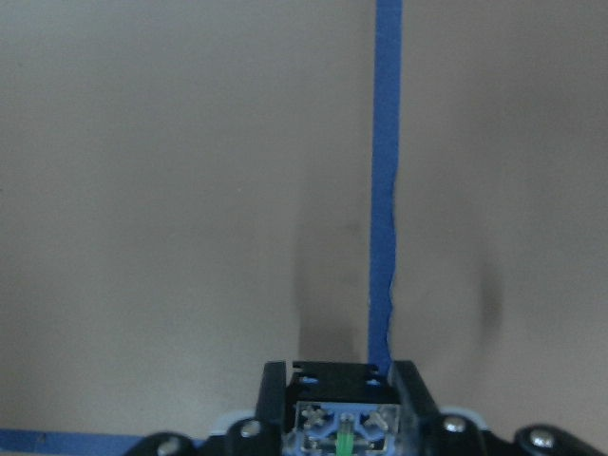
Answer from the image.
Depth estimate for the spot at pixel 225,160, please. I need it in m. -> 0.171 metres
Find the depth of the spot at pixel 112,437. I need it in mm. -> 178 millimetres
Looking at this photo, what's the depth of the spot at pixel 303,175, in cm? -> 16.8 centimetres
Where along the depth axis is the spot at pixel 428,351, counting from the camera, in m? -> 0.166 metres
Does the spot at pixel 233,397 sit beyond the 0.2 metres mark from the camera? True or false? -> False
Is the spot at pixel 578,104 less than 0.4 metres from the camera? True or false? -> True
